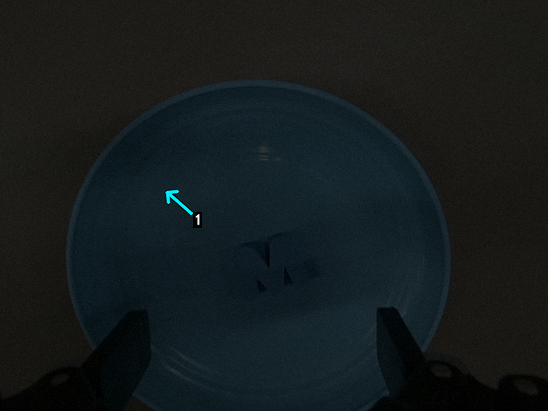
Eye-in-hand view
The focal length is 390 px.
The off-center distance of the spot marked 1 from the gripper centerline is 2.1 inches left.
